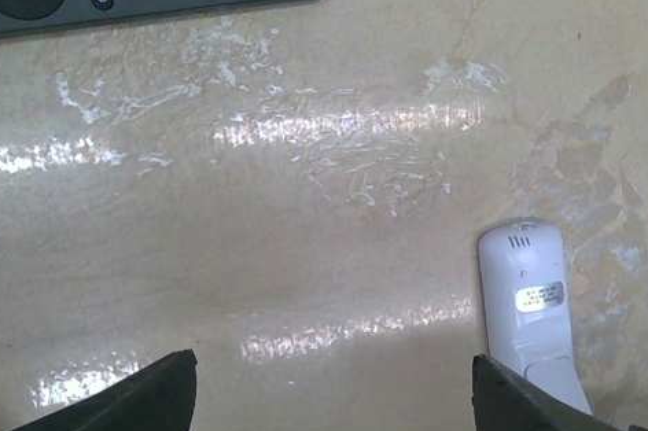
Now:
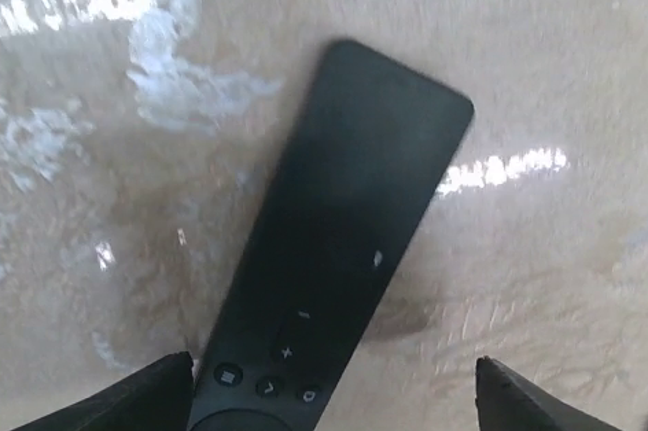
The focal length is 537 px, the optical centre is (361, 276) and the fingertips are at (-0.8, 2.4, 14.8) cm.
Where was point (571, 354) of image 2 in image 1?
[405, 162]
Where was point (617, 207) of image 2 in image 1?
[419, 46]
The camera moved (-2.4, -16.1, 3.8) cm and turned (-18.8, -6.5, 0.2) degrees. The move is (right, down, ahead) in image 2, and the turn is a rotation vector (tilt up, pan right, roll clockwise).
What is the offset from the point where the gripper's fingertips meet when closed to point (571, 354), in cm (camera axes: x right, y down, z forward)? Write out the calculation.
Match in image 1: (405, 162)
Lens distortion: small
Without the rotation = (405, 162) rotated by (18.8, 6.5, -0.2) degrees = (478, -49)
Shift in y = -49 - 354 = -403 px
Pixels from centre = -49 - 276 = -325 px
Depth = (focal length · move down - pixels from centre · move ahead) / shift = (537 · (-16.1) - (-325) · 3.8) / (-403) = (-8645.7 - (-1235)) / (-403) = -7410.7 / (-403) = 18.4 cm
Right of the camera = (x - centre x) · depth / focal length = (571 - 361) · 18.4 / 537 = 7.2 cm
Down from the camera = (y - centre y) · depth / focal length = (354 - 276) · 18.4 / 537 = 2.7 cm
Offset = (right, down, depth) - fingertips = (7.2, 2.7, 18.4) - (-0.8, 2.4, 14.8) = (8.0, 0.3, 3.6) cm
Between the fingers? no
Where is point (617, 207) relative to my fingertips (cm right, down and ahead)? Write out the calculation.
Match in image 1: (419, 46)
Lens distortion: small
Without the rotation = (419, 46) rotated by (18.8, 6.5, -0.2) degrees = (503, -217)
Shift in y = -217 - 207 = -424 px
Pixels from centre = -217 - 276 = -493 px
Depth = (focal length · move down - pixels from centre · move ahead) / shift = (537 · (-16.1) - (-493) · 3.8) / (-424) = (-8645.7 - (-1873.4)) / (-424) = -6772.3 / (-424) = 16.0 cm
Right of the camera = (x - centre x) · depth / focal length = (617 - 361) · 16.0 / 537 = 7.6 cm
Down from the camera = (y - centre y) · depth / focal length = (207 - 276) · 16.0 / 537 = -2.1 cm
Offset = (right, down, depth) - fingertips = (7.6, -2.1, 16.0) - (-0.8, 2.4, 14.8) = (8.4, -4.5, 1.2) cm
Between the fingers? no
